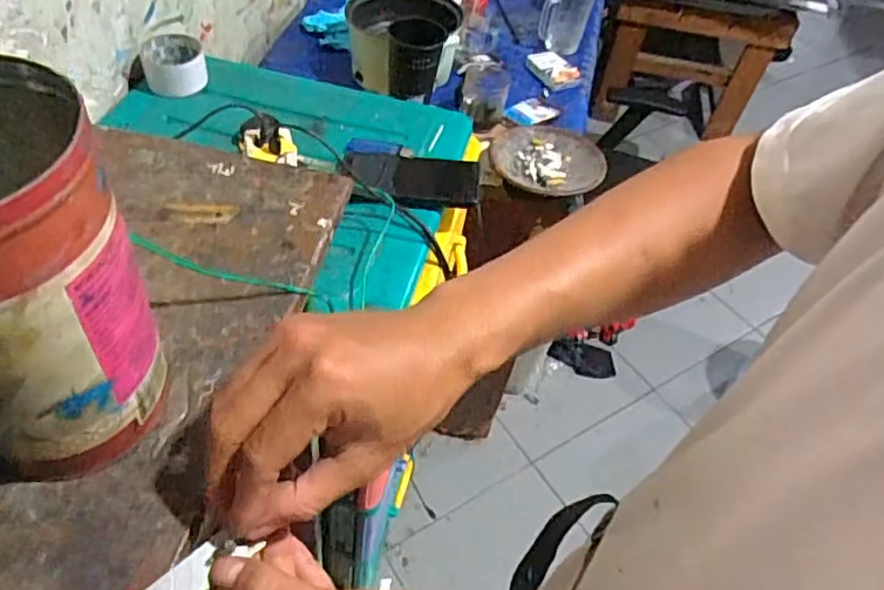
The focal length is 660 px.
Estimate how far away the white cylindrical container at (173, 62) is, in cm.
90.2
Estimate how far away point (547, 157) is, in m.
1.03
